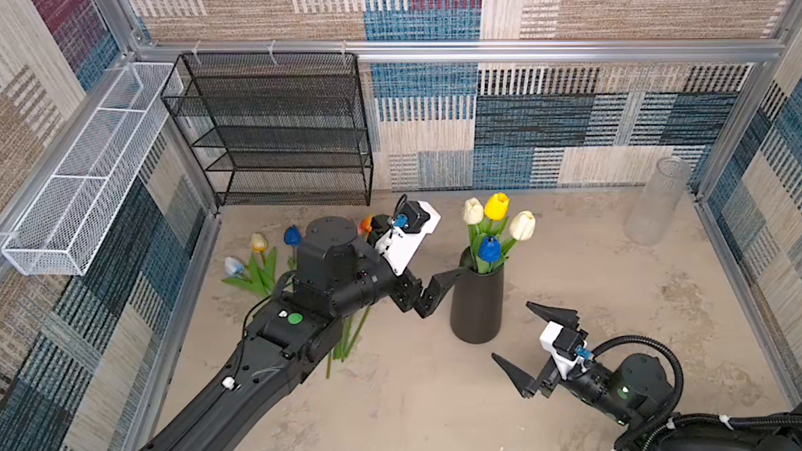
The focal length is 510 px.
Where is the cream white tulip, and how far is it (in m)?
(523, 226), 0.760 m
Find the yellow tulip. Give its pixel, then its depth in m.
(497, 206), 0.789 m
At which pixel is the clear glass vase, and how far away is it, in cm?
(654, 208), 106.0 cm
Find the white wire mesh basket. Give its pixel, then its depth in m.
(58, 236), 0.705 m
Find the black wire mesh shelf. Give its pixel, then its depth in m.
(269, 128), 1.128 m
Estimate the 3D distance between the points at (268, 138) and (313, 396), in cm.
57.7
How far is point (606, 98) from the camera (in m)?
1.102
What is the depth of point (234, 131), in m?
1.125
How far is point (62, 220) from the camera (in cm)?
72.4
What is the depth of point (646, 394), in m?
0.634
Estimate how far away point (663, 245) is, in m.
1.145
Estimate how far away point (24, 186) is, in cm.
69.8
